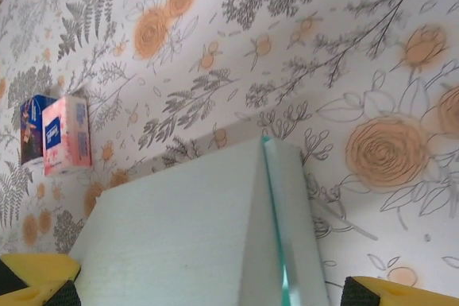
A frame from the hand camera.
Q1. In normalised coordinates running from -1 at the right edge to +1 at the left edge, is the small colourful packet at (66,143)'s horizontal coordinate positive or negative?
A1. positive

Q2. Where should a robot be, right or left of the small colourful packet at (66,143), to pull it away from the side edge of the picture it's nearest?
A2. right

